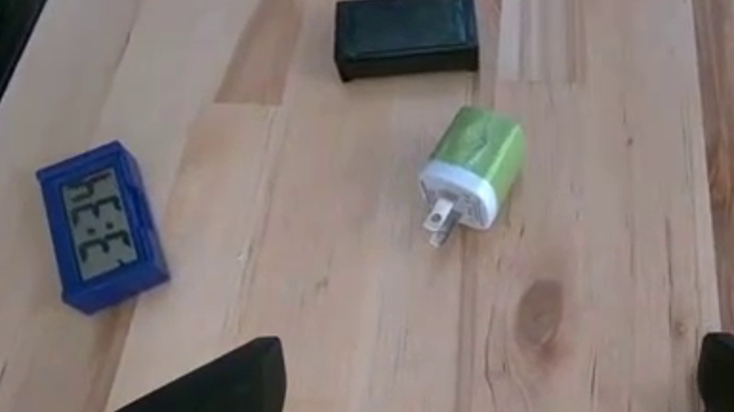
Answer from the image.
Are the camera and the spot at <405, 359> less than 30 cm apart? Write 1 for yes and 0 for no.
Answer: 1
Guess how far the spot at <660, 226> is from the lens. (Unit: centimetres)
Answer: 22.9 cm.
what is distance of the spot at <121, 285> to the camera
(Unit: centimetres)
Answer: 24.4 cm.
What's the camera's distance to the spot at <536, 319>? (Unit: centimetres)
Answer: 22.0 cm.
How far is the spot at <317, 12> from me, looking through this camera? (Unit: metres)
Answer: 0.309 m.
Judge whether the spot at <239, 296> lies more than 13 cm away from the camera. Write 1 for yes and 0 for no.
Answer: 1
